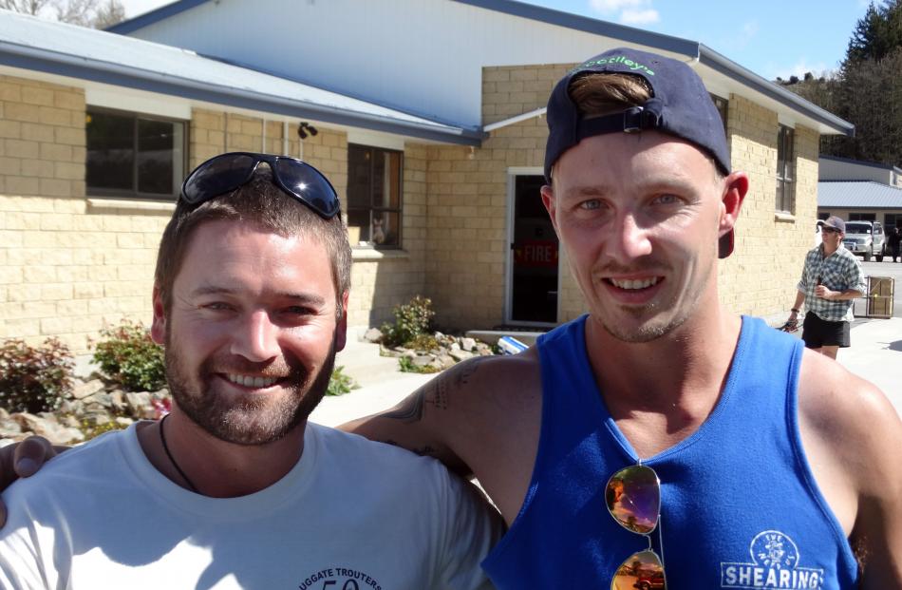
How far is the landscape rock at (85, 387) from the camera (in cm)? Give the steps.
Endpoints: (71, 393), (103, 382)
Real span ≈ 28.9 cm
Span in the image = sqrt((103 - 71)^2 + (393 - 382)^2) = 34 px
Focal length ≈ 890 px
Distance from the camera = focal length * real span / span in the image = 890 * 28.9 / 34 = 756.5 cm
